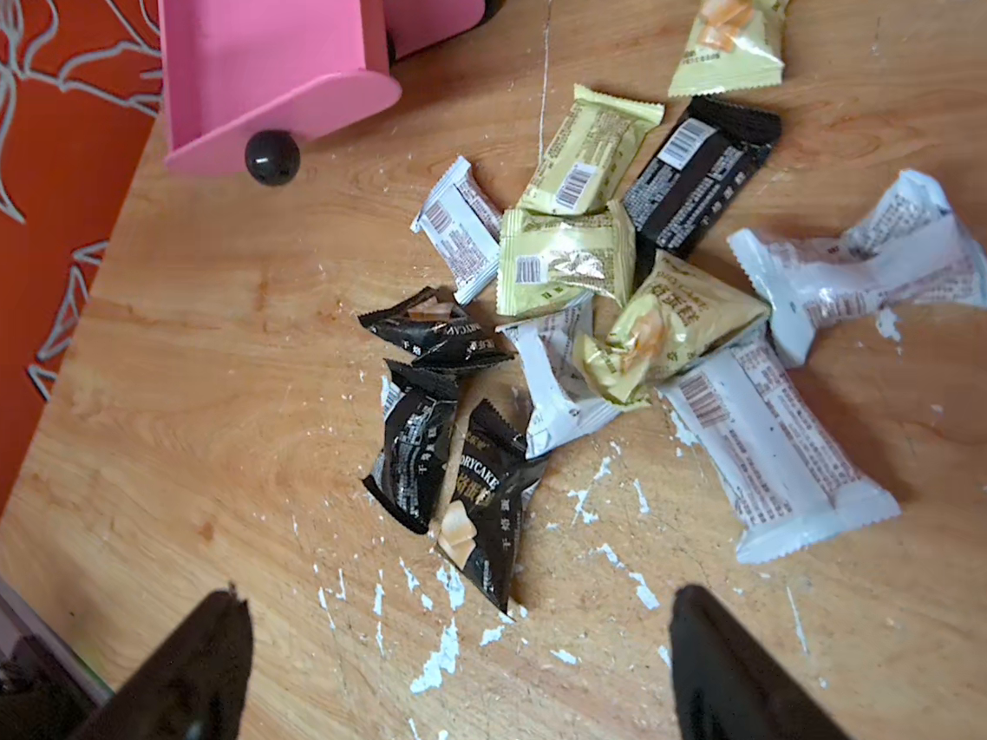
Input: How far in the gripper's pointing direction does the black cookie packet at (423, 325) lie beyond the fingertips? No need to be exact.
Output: 0.21m.
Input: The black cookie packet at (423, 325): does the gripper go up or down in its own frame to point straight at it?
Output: Down.
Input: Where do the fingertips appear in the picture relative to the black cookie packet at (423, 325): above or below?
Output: Below.
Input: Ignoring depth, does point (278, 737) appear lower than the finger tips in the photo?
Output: Yep.
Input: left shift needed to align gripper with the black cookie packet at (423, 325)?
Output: Yep.
